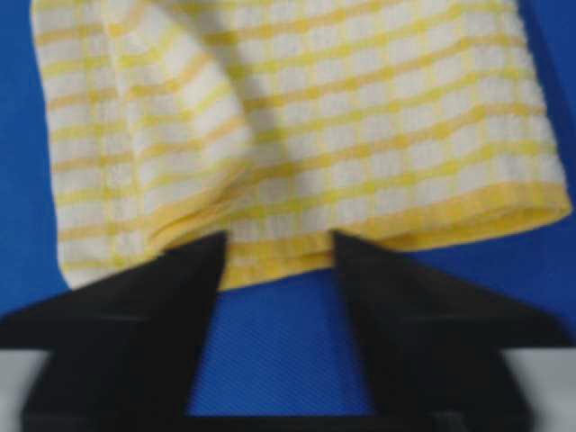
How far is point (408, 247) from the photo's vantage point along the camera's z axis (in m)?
0.199

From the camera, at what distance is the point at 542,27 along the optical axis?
8.59 inches

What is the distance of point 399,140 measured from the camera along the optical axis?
20.5 centimetres

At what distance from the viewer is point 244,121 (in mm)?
212

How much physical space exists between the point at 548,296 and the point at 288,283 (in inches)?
3.44

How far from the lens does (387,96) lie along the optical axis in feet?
0.689

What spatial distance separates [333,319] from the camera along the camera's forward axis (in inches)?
7.89

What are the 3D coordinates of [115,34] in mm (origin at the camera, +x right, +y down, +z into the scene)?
(-67, -75, 231)

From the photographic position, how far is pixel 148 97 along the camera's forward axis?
22.1 centimetres

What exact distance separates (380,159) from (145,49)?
0.101 metres

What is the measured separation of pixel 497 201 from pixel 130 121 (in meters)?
0.134

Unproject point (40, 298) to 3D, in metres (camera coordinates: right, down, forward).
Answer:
(-0.090, 0.027, 0.217)

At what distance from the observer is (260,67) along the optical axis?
218 mm

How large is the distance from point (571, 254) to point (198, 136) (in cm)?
13.7

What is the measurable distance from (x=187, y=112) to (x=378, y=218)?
82 mm

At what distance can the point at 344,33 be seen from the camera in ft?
0.715

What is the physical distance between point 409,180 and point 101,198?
0.112 m

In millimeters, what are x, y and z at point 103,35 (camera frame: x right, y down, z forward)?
(-72, -75, 233)
